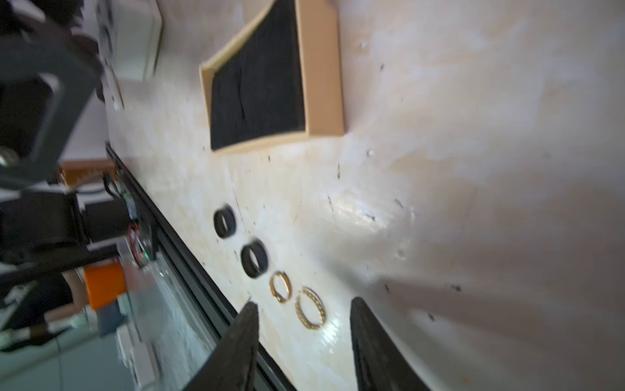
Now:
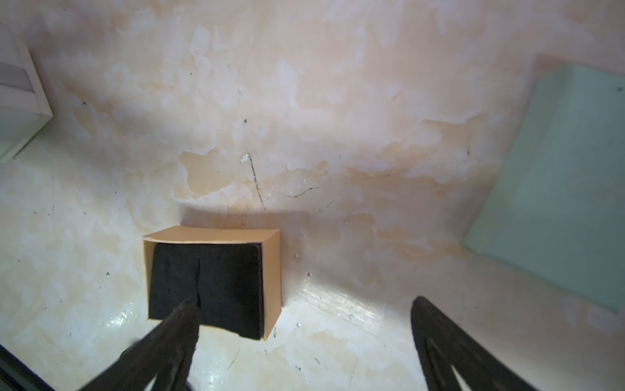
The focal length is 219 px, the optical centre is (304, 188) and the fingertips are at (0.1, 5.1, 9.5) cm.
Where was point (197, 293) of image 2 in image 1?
[240, 105]
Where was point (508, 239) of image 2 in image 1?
out of view
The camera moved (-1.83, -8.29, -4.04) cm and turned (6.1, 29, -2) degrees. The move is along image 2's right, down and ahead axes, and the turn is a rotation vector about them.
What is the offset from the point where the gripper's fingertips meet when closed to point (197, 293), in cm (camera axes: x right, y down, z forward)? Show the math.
Same point in image 1: (240, 105)
Lens distortion: small
Without the rotation = (240, 105) rotated by (-6.1, -29, 2) degrees = (94, 102)
Shift in y = 102 − 293 = -191 px
Pixels from centre = 102 − 188 = -86 px
Depth = (focal length × move down − pixels from centre × move ahead) ÷ shift = (219 × (-8.29) − (-86) × (-4.04)) ÷ (-191) = (-1815.51 − 347.44) ÷ (-191) = -2162.95 ÷ (-191) = 11.3 cm
Right of the camera ≈ -5.5 cm
Down from the camera ≈ 5.1 cm
From the fingertips = (right, down, depth) − fingertips = (-5.5, 5.1, 11.3) − (0.1, 5.1, 9.5) = (-5.6, 0.0, 1.8) cm
Would closing now pinch that exact spot? no
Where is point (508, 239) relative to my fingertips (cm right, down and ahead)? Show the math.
Same point in image 1: out of view, so can't triangulate
Depth by eye ≈ 9.2 cm
Right of the camera = (x − centre x) × depth ÷ focal length = (508 − 304) × 9.2 ÷ 219 = 8.6 cm
Down from the camera = (y − centre y) × depth ÷ focal length = (239 − 188) × 9.2 ÷ 219 = 2.1 cm
From the fingertips = (right, down, depth) − fingertips = (8.6, 2.1, 9.2) − (0.1, 5.1, 9.5) = (8.5, -3.0, -0.3) cm
Would closing now pinch that exact spot? no
